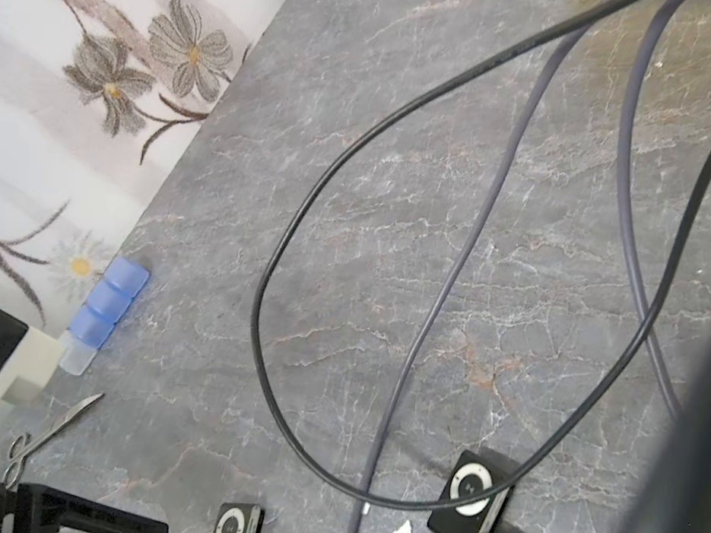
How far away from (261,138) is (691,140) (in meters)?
0.412

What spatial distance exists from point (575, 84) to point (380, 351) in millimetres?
213

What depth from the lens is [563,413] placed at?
240mm

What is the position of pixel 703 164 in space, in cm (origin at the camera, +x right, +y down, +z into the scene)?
(18.7, -5.1, 26.0)

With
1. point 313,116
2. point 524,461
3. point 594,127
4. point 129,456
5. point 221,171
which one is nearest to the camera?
point 524,461

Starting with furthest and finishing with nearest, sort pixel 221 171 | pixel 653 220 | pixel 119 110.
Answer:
pixel 119 110
pixel 221 171
pixel 653 220

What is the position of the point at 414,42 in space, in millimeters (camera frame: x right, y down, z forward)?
(57, -190, 489)

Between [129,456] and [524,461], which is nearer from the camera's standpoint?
[524,461]

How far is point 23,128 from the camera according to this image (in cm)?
62.0

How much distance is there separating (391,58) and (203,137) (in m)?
0.266

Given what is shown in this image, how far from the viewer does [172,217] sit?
1.959 ft

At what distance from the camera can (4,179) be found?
2.012ft

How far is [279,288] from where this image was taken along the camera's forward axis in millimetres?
425

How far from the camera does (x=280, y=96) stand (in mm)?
591

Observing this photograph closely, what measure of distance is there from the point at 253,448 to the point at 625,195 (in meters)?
0.278

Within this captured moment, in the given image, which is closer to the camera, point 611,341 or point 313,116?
point 611,341

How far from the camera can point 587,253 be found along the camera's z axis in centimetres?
27.5

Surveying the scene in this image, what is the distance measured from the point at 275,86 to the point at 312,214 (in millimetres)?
220

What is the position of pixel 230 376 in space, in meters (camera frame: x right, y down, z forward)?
(-0.095, 0.081, 0.408)

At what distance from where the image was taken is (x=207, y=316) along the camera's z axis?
465 millimetres

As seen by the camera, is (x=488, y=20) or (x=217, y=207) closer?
(x=488, y=20)

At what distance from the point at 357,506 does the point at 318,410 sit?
0.231 feet

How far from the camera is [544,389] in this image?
25.2 centimetres
